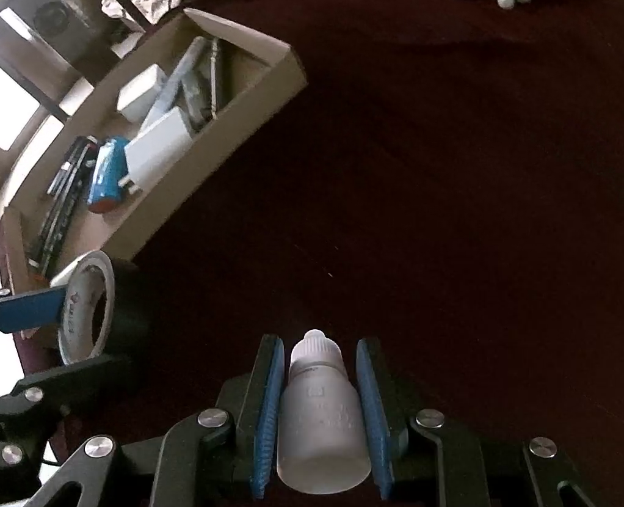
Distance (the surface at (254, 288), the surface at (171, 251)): 0.078 metres
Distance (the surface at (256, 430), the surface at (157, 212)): 0.211 metres
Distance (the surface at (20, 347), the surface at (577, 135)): 0.492 metres
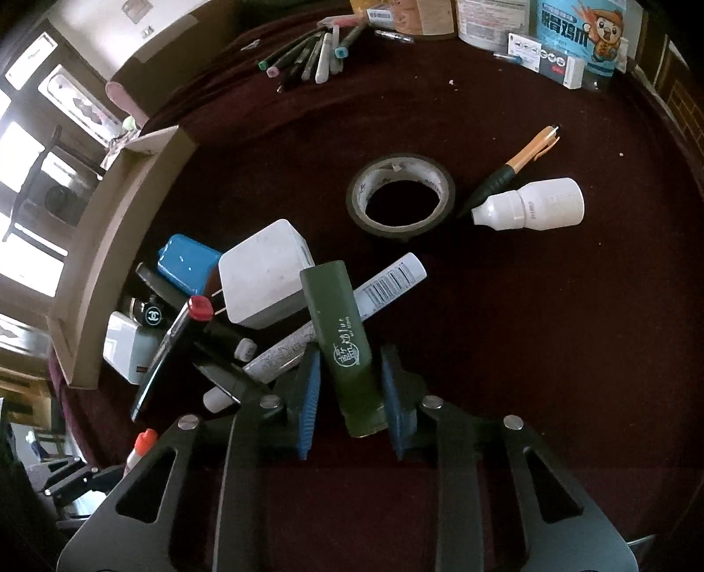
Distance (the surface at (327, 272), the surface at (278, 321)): 0.051 metres
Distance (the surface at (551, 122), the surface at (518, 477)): 0.233 metres
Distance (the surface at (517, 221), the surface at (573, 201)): 0.036 metres
